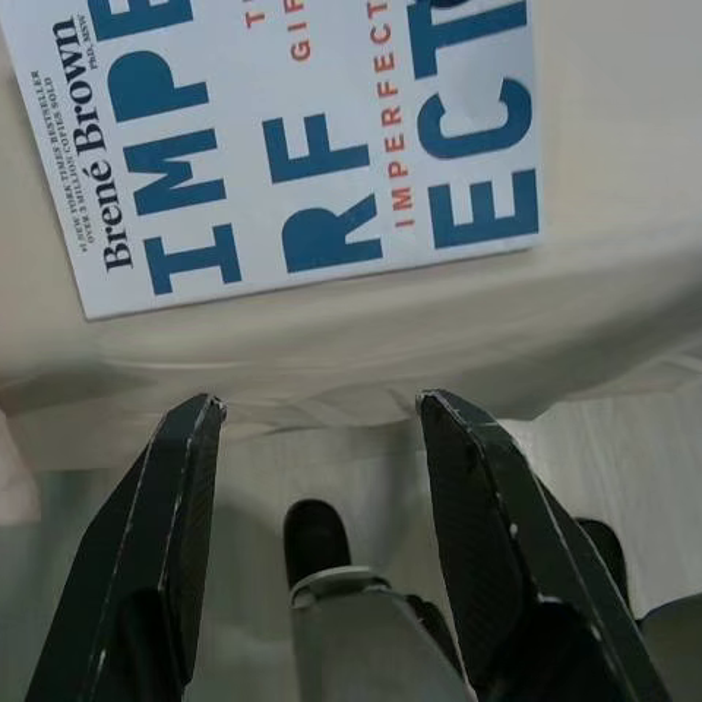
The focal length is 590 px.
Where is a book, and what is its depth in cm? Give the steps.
Pixel: (243, 146)
Endpoints: (41, 159), (538, 122)
Apparent size = sqrt((538 - 41)^2 + (159 - 122)^2) = 498 px
Real size ≈ 20.5 cm
Depth = focal length * real size / apparent size = 590 * 20.5 / 498 = 24.3 cm
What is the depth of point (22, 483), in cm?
24.7
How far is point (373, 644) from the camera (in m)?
0.273
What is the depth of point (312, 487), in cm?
70.4
